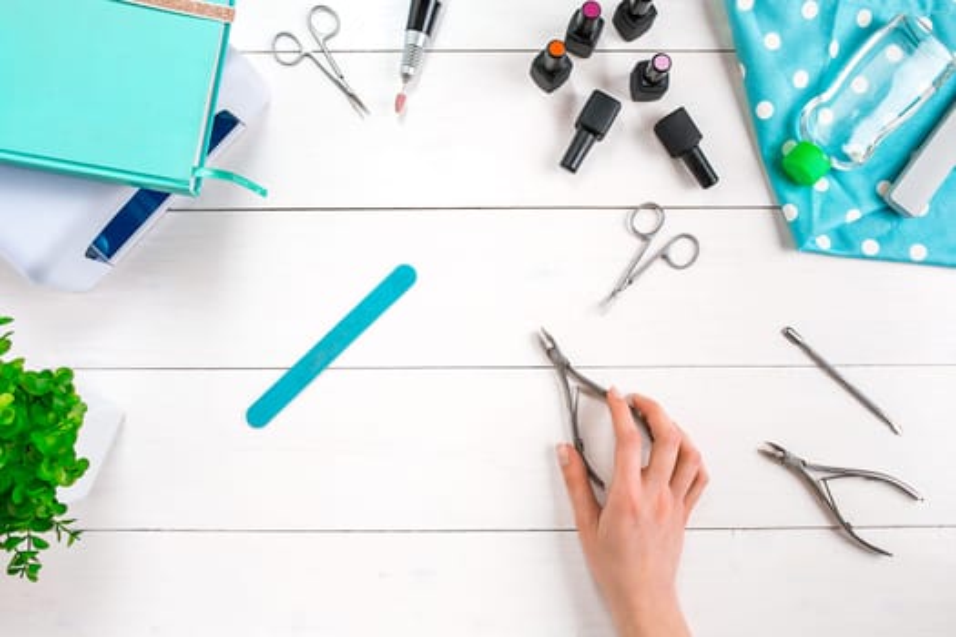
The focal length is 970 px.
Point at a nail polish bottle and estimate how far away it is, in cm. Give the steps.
Pixel: (590, 128)
Edge pixels: (567, 168), (609, 95)
Span in pixels = sqrt((609 - 567)^2 + (168 - 95)^2) = 84 px
Actual span: about 6.5 cm
Depth = focal length * actual span / span in pixels = 970 * 6.5 / 84 = 75.1 cm
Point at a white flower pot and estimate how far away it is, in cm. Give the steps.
Pixel: (93, 443)
Edge pixels: (75, 501), (104, 399)
Span in pixels = sqrt((104 - 75)^2 + (501 - 399)^2) = 106 px
Actual span: about 8.1 cm
Depth = focal length * actual span / span in pixels = 970 * 8.1 / 106 = 74.1 cm
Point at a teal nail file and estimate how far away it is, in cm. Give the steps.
Pixel: (330, 346)
Edge pixels: (250, 424), (412, 268)
Span in pixels = sqrt((412 - 250)^2 + (424 - 268)^2) = 225 px
Actual span: about 17.8 cm
Depth = focal length * actual span / span in pixels = 970 * 17.8 / 225 = 76.7 cm
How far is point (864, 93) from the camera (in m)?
0.771
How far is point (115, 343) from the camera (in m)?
0.770
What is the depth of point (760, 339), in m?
0.773
